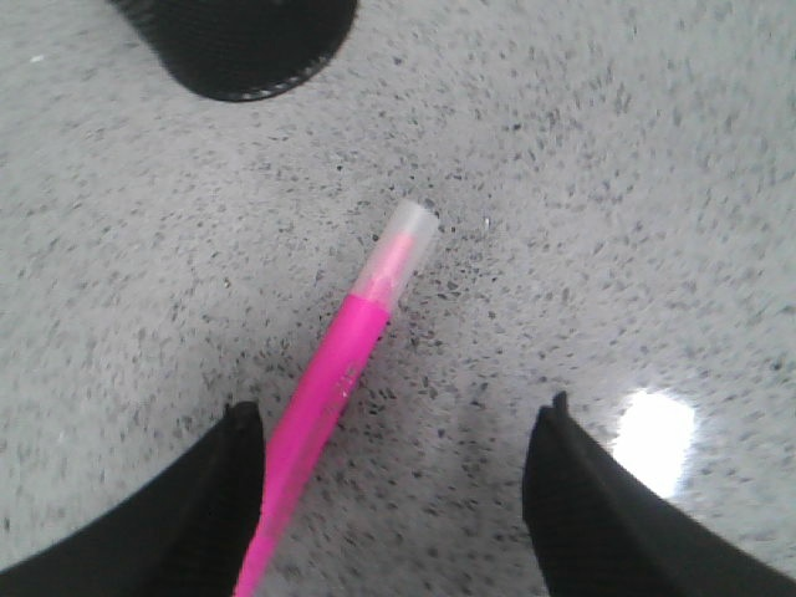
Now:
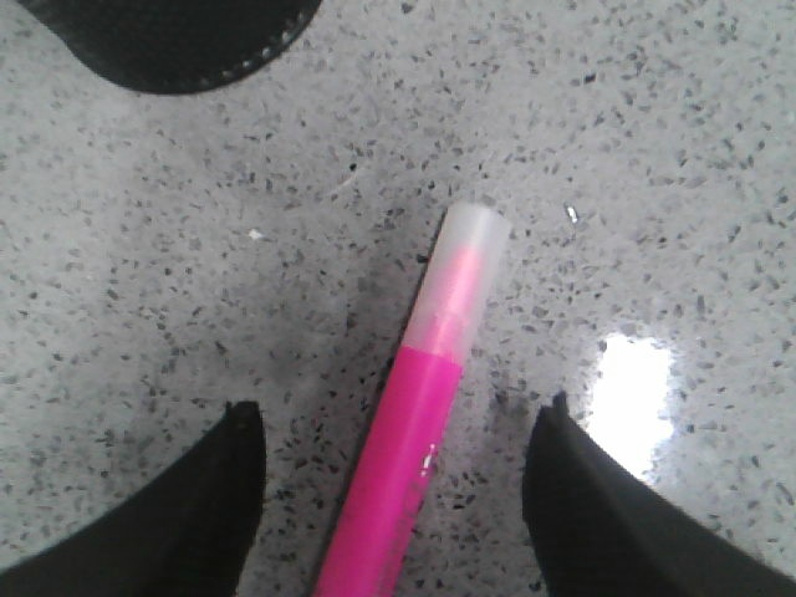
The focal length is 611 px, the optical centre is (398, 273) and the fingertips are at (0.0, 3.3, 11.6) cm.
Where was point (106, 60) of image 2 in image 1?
[184, 71]
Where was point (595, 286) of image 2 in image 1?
[493, 272]
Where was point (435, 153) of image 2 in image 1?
[399, 165]
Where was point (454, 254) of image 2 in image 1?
[393, 235]
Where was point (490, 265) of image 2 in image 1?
[419, 247]
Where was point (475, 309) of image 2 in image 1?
[403, 275]
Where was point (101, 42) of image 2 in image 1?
[181, 60]
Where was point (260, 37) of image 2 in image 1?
[290, 69]
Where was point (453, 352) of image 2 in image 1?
[381, 301]
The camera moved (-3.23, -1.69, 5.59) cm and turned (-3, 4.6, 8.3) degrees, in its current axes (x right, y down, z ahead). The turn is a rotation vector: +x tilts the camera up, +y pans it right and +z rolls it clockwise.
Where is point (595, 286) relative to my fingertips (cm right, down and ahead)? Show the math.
Same point in image 1: (493, 272)
Lens distortion: small
Without the rotation = (493, 272) rotated by (3, -4.6, -8.3) degrees = (440, 230)
Shift in x = 440 - 595 = -155 px
Pixels from centre = 440 - 398 = 42 px
Depth = (focal length * move right - pixels from centre * move ahead) / shift = (611 * (-3.23) - 42 * 5.59) / (-155) = (-1973.53 - 234.78) / (-155) = -2208.31 / (-155) = 14.2 cm
Right of the camera = (x - centre x) * depth / focal length = (595 - 398) * 14.2 / 611 = 4.6 cm
Down from the camera = (y - centre y) * depth / focal length = (286 - 273) * 14.2 / 611 = 0.3 cm
Offset = (right, down, depth) - fingertips = (4.6, 0.3, 14.2) - (0.0, 3.3, 11.6) = (4.6, -3.0, 2.6) cm
Between the fingers? no
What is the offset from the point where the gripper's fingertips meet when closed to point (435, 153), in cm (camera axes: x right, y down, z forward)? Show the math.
Same point in image 1: (399, 165)
Lens distortion: small
Without the rotation = (399, 165) rotated by (3, -4.6, -8.3) degrees = (332, 136)
Shift in x = 332 - 435 = -103 px
Pixels from centre = 332 - 398 = -66 px
Depth = (focal length * move right - pixels from centre * move ahead) / shift = (611 * (-3.23) - (-66) * 5.59) / (-103) = (-1973.53 - (-368.94)) / (-103) = -1604.59 / (-103) = 15.6 cm
Right of the camera = (x - centre x) * depth / focal length = (435 - 398) * 15.6 / 611 = 0.9 cm
Down from the camera = (y - centre y) * depth / focal length = (153 - 273) * 15.6 / 611 = -3.1 cm
Offset = (right, down, depth) - fingertips = (0.9, -3.1, 15.6) - (0.0, 3.3, 11.6) = (0.9, -6.4, 4.0) cm
Between the fingers? no
